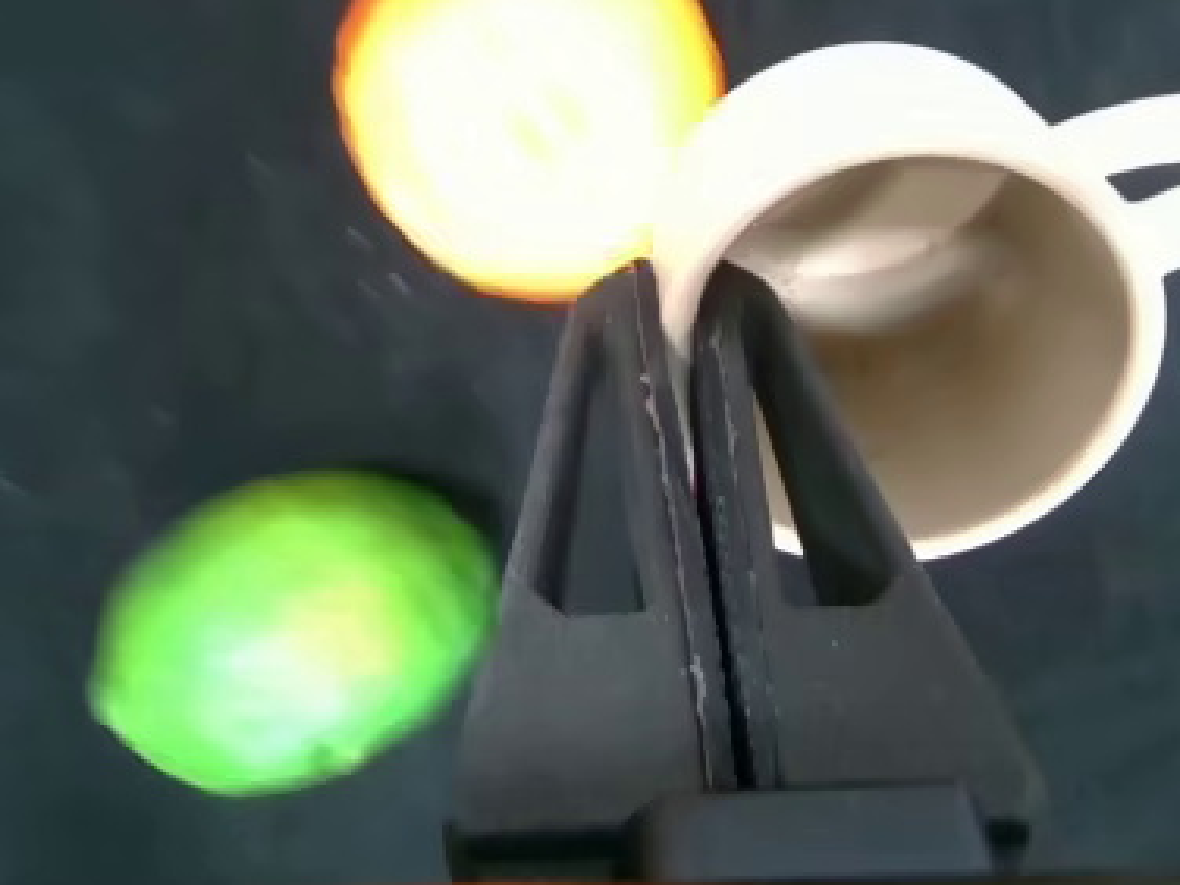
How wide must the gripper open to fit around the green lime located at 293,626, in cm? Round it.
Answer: 8
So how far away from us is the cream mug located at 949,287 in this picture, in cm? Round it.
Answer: 13
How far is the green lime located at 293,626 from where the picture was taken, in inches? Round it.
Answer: 8
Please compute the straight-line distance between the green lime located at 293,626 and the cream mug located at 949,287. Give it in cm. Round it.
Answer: 13
